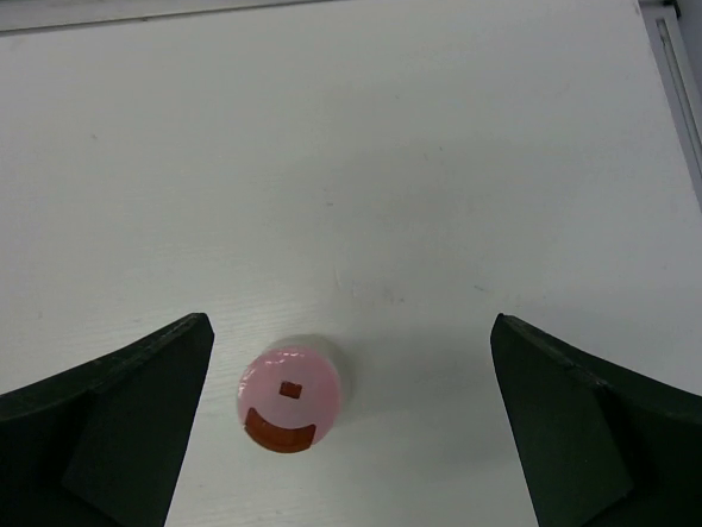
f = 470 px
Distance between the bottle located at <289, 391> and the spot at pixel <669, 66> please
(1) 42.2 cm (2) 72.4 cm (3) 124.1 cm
(1)
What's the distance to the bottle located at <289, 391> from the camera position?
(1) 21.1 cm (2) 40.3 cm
(1)
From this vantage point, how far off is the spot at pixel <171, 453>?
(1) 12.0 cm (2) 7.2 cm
(1)
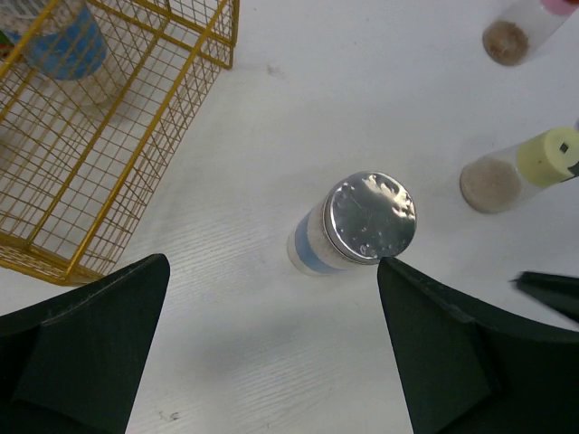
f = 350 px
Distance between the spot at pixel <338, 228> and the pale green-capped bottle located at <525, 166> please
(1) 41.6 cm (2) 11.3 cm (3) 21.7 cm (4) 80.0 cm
(3)
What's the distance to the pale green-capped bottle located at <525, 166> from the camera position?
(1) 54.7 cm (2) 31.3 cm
(2)
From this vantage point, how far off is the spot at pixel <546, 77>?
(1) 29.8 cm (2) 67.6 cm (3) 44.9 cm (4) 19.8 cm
(3)
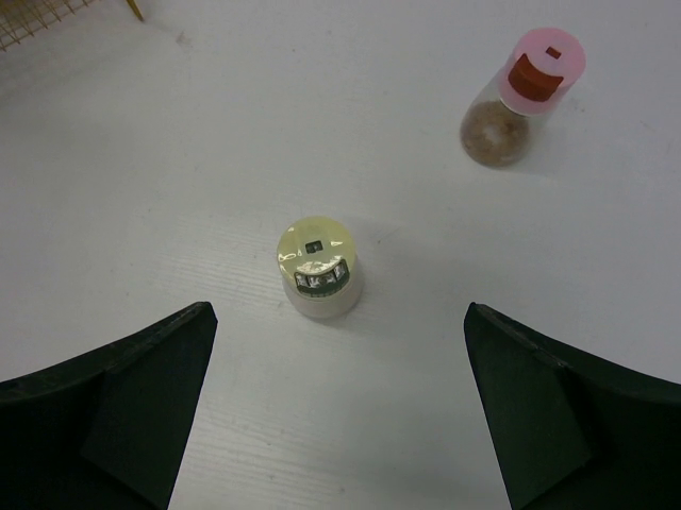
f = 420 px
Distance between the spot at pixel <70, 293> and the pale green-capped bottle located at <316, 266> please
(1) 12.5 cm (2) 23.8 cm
(2)
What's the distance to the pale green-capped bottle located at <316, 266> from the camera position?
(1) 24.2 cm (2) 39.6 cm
(1)
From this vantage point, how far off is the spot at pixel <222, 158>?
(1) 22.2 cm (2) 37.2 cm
(2)
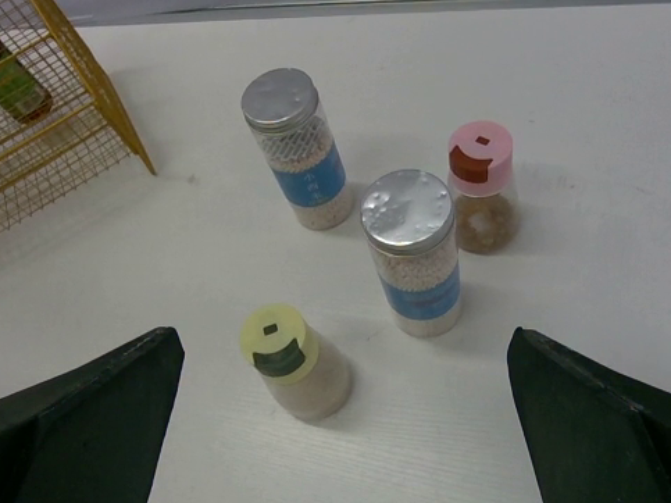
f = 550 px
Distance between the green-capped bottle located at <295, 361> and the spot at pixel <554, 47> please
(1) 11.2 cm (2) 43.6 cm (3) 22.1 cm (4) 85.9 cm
(2)
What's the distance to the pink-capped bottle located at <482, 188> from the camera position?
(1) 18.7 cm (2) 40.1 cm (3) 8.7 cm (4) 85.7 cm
(2)
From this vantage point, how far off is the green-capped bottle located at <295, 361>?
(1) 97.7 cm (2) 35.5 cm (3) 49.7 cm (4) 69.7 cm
(2)
